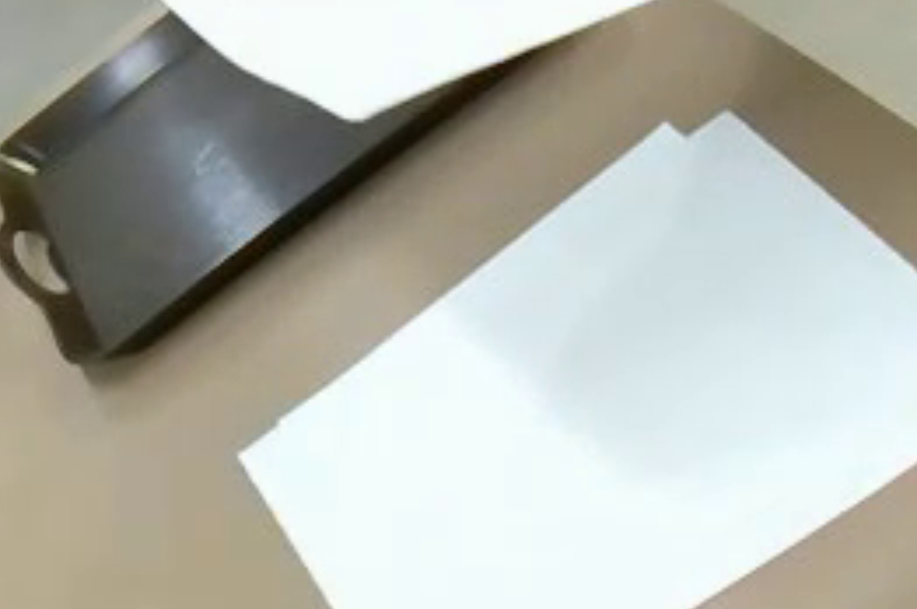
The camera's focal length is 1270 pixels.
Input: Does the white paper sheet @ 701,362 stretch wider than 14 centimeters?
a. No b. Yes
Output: b
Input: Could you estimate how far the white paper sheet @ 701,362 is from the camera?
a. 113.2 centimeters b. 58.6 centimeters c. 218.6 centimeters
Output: b
